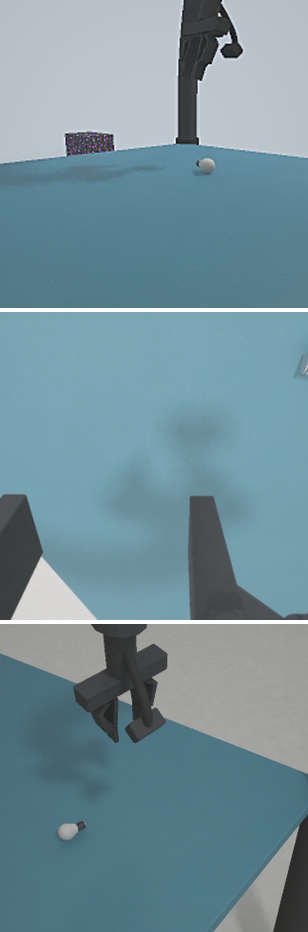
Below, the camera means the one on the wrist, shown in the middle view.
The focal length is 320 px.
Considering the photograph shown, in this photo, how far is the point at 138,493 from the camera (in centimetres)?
40.9

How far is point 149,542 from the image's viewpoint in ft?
1.60

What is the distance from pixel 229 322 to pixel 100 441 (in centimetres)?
18.3

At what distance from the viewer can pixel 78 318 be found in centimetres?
26.3

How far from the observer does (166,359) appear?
271 mm

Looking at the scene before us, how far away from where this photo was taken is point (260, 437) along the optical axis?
307 mm

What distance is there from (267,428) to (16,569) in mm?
262

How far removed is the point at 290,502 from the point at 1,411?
1.102 ft

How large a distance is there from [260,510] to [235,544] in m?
0.08

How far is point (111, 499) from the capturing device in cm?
42.8

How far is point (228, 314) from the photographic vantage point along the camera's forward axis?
23.5 centimetres

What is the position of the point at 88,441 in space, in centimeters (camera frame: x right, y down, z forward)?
(-7.2, -2.7, 36.0)

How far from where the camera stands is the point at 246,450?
323 millimetres

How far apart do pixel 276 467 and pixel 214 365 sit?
132 mm

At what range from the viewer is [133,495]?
0.41m

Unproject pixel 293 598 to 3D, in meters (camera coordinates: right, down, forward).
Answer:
(0.233, 0.221, 0.524)

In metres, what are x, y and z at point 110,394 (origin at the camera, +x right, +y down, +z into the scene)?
(-0.041, -0.067, 0.310)
